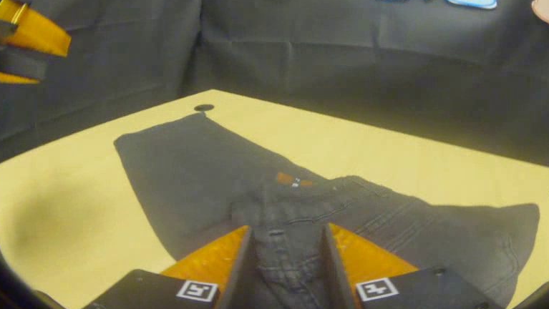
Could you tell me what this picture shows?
A gripper with orange and black fingers is over a dark piece of clothing on a pale yellow table, with black cloth hanging behind it.
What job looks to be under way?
A gripper seems to be handling a dark garment on a table, perhaps to straighten or fold it.
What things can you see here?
Dark garment, pale yellow table, black cloth, orange-and-black gripper fingers
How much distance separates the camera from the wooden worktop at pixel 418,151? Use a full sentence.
The z-distance from the camera to the wooden worktop at pixel 418,151 is 0.375 metres.
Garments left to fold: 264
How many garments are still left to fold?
There are 264 garments left to fold.
